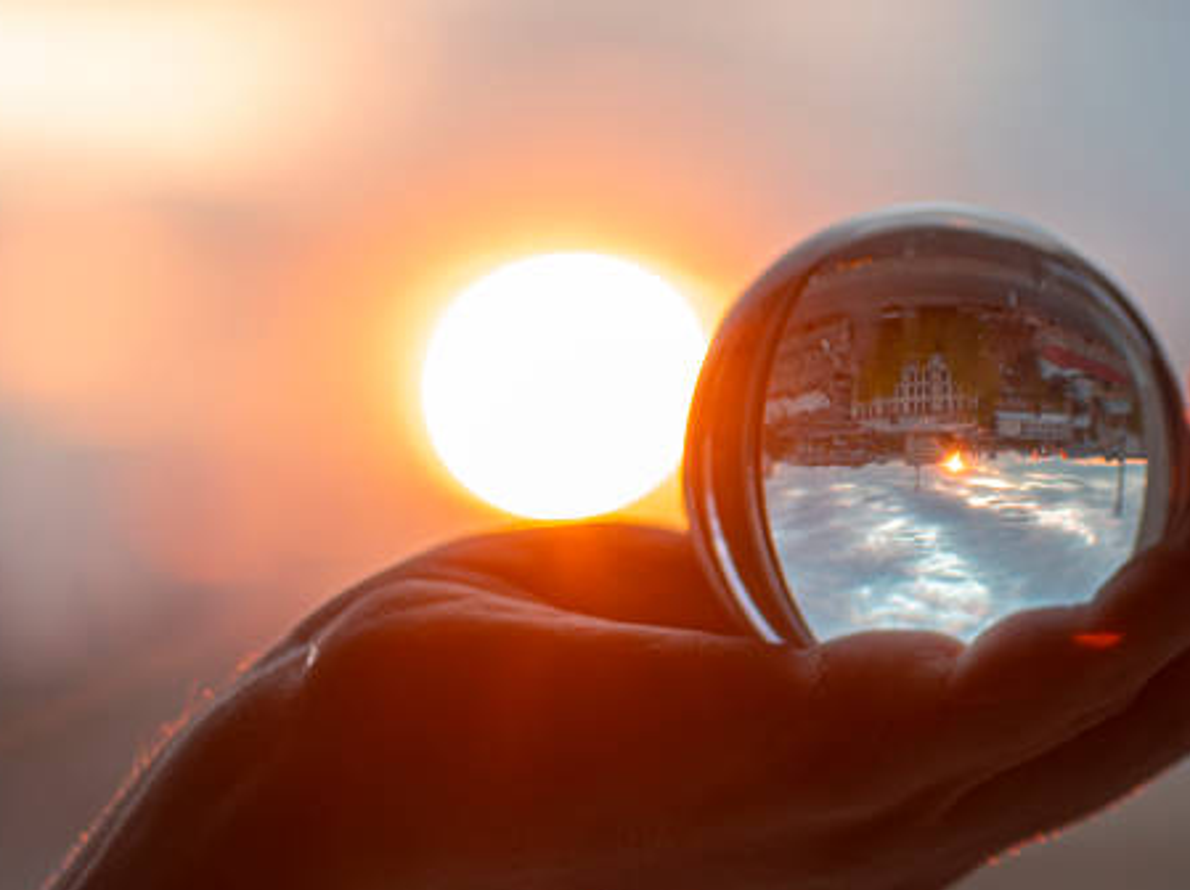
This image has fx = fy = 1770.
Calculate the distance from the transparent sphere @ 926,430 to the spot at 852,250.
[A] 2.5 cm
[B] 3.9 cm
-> [B]
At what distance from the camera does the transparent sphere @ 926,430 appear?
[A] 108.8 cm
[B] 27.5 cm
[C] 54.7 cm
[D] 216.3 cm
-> [B]
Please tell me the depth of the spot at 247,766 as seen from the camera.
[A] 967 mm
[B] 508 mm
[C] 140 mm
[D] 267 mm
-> [D]
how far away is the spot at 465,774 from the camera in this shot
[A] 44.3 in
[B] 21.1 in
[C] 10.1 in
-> [C]
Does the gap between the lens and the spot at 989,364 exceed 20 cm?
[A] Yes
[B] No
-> [A]
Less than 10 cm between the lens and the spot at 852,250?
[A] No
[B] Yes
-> [A]
